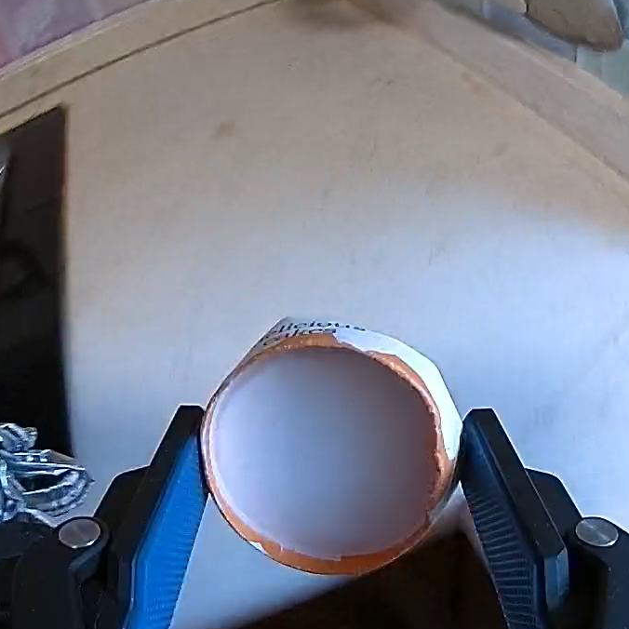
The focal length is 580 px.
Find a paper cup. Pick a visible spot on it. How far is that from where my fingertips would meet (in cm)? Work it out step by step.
Where the fingertips would meet: pixel (337, 443), depth ≈ 12.9 cm
Paper cup: pixel (333, 433), depth ≈ 10.9 cm
Ahead = object depth − fingertip depth = 10.9 − 12.9 = -2.0 cm
Right of the fingertips ≈ -0.1 cm
Down from the fingertips ≈ -0.8 cm
Total distance = √(ahead² + right² + down²) = √((-2.0)² + (-0.1)² + (-0.8)²) = 2.2 cm
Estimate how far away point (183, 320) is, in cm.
25.4
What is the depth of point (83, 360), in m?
0.249
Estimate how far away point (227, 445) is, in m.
0.108
